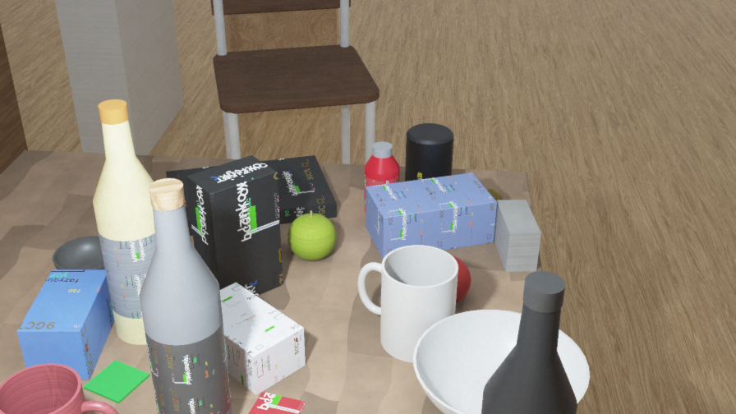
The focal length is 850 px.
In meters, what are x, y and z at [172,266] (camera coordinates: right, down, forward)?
(-0.180, 0.055, 0.780)

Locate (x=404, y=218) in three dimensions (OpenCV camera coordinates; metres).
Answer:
(0.051, 0.017, 1.179)

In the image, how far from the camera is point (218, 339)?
2.728 feet

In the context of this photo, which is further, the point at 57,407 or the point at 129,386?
the point at 129,386

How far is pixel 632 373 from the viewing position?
2.016m

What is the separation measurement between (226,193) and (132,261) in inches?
5.37

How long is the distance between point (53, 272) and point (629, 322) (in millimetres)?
1575

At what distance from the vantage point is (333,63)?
2515 millimetres

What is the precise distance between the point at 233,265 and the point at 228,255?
0.018 metres

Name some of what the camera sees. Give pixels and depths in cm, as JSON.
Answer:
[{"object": "tile", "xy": [117, 381], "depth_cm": 97.6}, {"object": "box", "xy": [68, 321], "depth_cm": 96.1}]

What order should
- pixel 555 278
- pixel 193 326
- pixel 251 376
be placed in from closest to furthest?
pixel 555 278
pixel 193 326
pixel 251 376

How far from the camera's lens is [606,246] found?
2505 mm

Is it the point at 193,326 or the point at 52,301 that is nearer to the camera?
the point at 193,326

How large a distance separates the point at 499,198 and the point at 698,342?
109.1 centimetres

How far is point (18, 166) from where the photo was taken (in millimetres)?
1450

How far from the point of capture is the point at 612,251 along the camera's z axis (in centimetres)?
247.8

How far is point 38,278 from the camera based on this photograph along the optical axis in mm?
1159

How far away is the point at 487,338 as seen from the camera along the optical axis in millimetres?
1004
